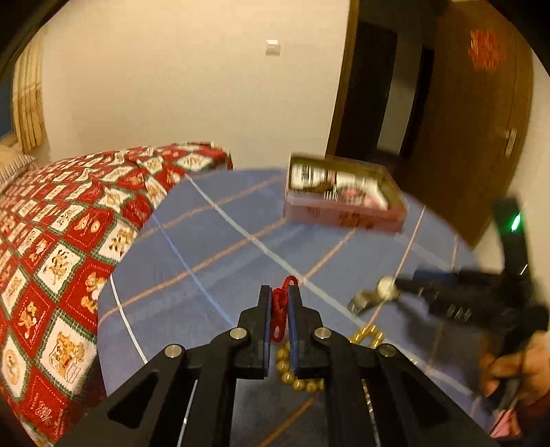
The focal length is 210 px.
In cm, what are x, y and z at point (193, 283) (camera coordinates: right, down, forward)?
(-8.8, 4.9, 20.6)

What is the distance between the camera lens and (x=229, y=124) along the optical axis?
126.4cm

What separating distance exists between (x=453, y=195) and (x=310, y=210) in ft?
4.19

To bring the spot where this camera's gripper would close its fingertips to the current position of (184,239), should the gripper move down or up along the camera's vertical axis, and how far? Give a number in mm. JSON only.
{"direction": "up", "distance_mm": 31}

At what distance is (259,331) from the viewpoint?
0.08m

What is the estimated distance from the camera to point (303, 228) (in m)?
0.30

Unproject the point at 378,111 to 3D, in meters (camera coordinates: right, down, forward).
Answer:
(1.434, -1.770, 2.365)

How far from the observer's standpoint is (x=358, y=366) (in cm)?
6.2

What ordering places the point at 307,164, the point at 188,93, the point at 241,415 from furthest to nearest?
the point at 188,93
the point at 307,164
the point at 241,415

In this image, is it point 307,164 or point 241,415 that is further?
point 307,164

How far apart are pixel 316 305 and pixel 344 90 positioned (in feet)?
4.49

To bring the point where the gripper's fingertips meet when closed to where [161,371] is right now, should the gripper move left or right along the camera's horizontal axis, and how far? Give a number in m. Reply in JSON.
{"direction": "left", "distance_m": 0.038}

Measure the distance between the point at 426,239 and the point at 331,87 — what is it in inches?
47.61

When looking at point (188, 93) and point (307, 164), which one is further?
point (188, 93)

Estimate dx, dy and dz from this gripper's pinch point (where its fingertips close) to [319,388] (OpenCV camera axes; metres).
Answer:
(0.035, 0.089, 0.008)

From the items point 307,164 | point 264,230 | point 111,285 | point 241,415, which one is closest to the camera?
point 241,415

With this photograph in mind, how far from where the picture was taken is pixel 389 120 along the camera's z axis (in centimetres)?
242.0

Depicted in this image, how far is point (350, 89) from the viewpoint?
7.280 ft

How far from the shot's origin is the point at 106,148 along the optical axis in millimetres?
1307

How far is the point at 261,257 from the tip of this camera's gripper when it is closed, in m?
0.12

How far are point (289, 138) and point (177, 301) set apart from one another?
1.36m

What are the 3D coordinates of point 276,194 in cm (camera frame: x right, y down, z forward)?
(-0.1, -7.3, 35.8)

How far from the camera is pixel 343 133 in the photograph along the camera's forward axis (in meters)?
2.64

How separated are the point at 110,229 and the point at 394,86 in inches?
132.01

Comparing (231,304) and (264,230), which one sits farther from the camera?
(264,230)

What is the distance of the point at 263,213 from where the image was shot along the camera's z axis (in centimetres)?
31.4

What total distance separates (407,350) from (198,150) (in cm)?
62.5
